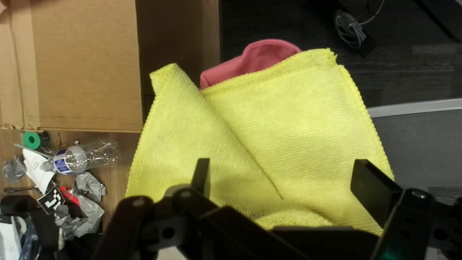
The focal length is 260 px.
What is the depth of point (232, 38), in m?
1.258
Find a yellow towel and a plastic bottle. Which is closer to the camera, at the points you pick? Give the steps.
Yellow towel: at (278, 125), depth ≈ 17.8 cm
Plastic bottle: at (90, 155), depth ≈ 65.4 cm
Comparison: 17.8 < 65.4
Closer: yellow towel
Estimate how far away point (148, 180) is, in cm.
17.7
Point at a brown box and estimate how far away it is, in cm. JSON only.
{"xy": [84, 47], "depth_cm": 33.3}
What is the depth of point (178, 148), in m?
0.171
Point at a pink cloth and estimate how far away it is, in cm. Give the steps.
Pixel: (265, 52)
Edge pixels: (200, 75), (293, 44)
Span in pixels = √((293 − 200)² + (75 − 44)²) = 98 px
Actual span ≈ 7.2 cm
Depth = focal length × actual span / span in pixels = 260 × 7.2 / 98 = 19.1 cm
